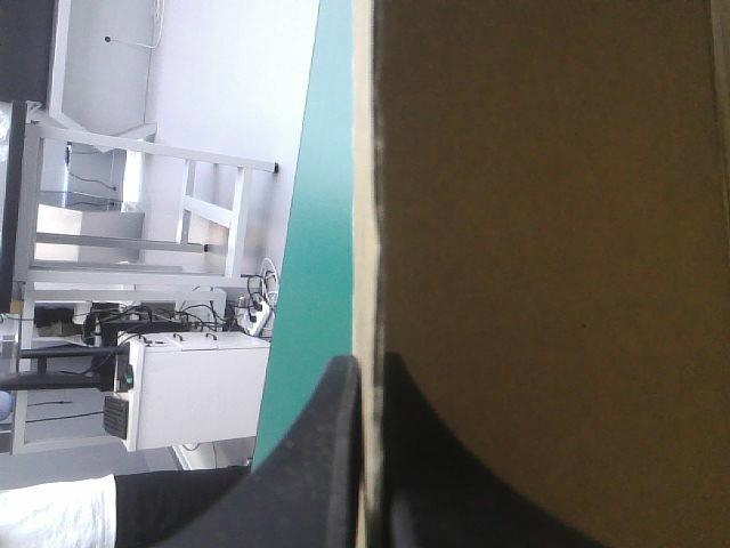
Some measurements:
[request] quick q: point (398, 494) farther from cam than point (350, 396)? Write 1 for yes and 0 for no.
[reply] 0
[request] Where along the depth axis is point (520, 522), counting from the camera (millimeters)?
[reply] It's about 62 mm away.
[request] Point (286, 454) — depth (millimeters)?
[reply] 79 mm or so.
